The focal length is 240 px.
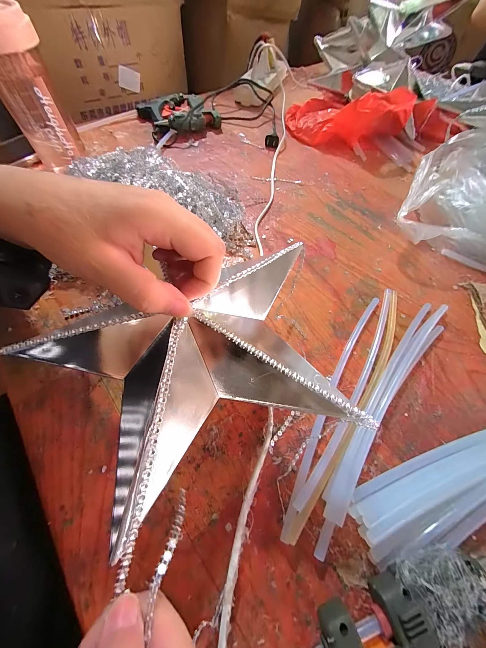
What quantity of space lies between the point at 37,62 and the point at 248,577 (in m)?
0.649

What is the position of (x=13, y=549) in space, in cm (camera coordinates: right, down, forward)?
(-15.0, 14.8, 15.3)

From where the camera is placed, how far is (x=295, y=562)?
173 mm

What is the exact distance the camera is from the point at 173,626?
4.47 inches

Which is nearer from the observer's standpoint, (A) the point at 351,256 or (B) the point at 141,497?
(B) the point at 141,497

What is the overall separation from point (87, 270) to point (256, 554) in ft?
0.752

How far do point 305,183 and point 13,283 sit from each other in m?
0.439

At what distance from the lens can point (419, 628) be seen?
0.435 feet

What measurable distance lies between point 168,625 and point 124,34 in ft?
5.979

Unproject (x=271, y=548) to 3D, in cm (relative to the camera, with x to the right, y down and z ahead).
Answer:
(2.2, 16.9, 17.6)

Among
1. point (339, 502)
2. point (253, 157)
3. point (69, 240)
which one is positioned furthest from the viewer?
point (253, 157)

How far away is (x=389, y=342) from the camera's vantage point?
0.265 meters

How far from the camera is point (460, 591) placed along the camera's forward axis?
0.141 m

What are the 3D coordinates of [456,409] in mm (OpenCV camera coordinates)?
(212, 85, 233)

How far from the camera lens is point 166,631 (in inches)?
4.38

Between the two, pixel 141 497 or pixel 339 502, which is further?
pixel 339 502

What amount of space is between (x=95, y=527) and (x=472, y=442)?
0.315 m

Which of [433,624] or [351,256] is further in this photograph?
[351,256]

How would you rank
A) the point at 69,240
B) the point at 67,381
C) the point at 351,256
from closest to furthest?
the point at 69,240 < the point at 67,381 < the point at 351,256

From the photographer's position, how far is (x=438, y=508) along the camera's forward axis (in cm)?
17.7

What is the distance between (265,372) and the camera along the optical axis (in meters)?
0.156

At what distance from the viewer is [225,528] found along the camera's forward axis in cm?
18.1

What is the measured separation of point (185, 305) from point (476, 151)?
1.621ft
